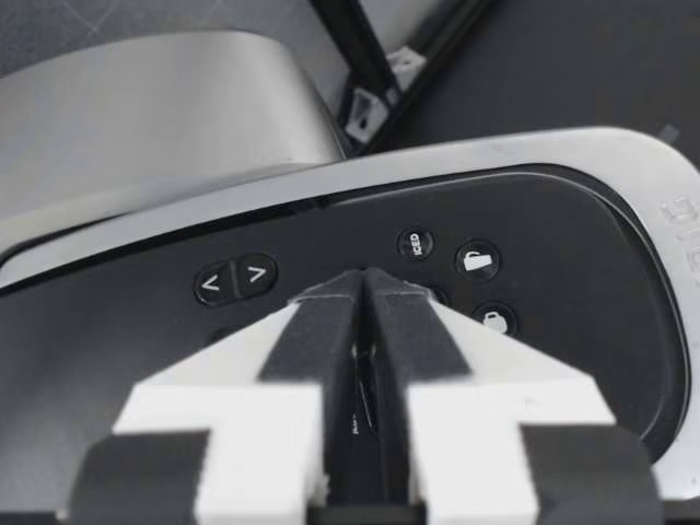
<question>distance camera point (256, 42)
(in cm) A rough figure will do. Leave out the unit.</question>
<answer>22</answer>
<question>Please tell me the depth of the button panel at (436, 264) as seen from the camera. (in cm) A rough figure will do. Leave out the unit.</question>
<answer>17</answer>
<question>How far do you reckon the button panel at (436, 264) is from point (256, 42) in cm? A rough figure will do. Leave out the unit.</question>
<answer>10</answer>
